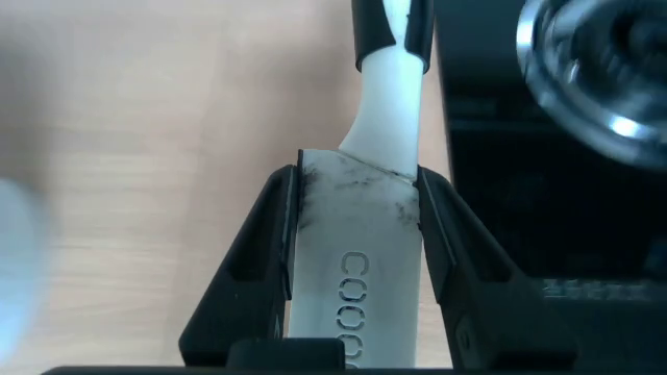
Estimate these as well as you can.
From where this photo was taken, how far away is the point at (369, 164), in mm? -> 131 mm
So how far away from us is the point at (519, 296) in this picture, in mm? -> 77 mm
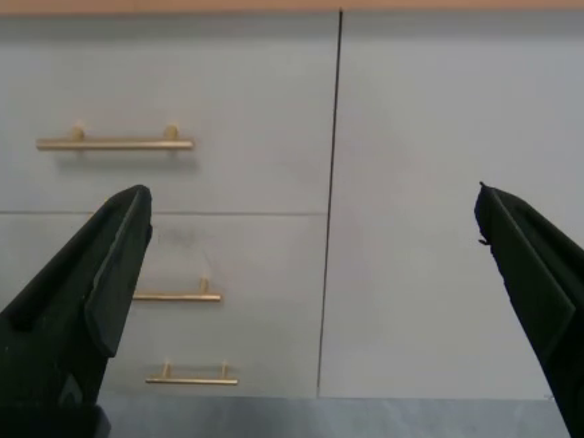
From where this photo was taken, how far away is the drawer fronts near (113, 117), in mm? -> 391 mm
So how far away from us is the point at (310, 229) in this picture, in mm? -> 484 mm
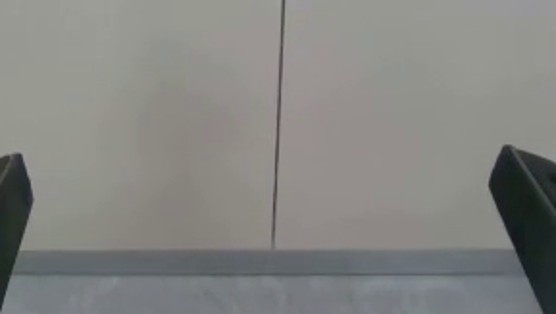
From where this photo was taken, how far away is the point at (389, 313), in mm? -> 962 mm
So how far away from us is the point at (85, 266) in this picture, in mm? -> 983 mm
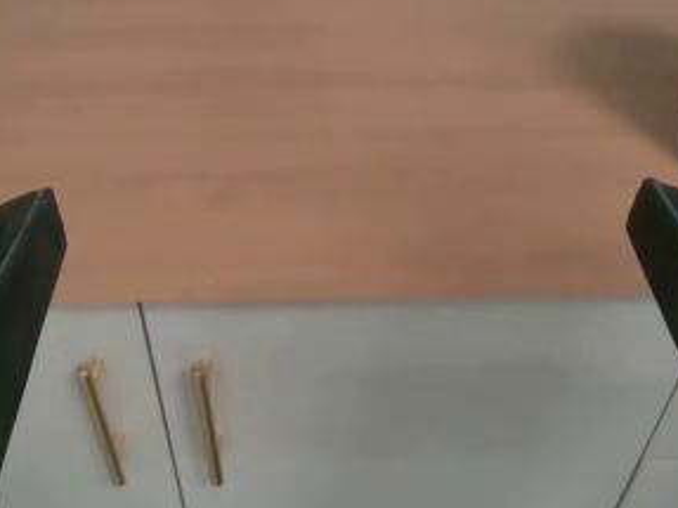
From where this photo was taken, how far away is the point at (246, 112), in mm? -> 649 mm
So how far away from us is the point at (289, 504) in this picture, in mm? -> 721 mm
